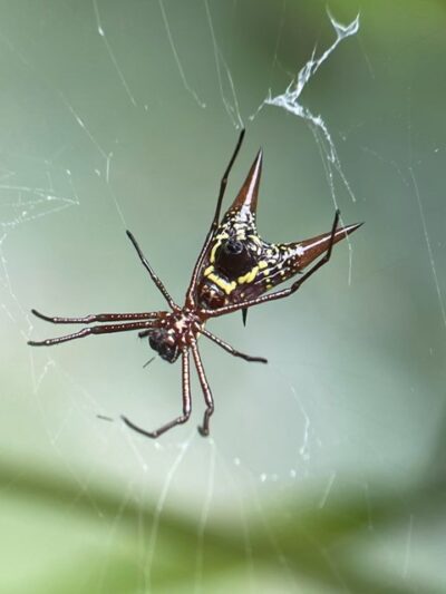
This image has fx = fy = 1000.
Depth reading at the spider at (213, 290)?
approximately 6.1 cm
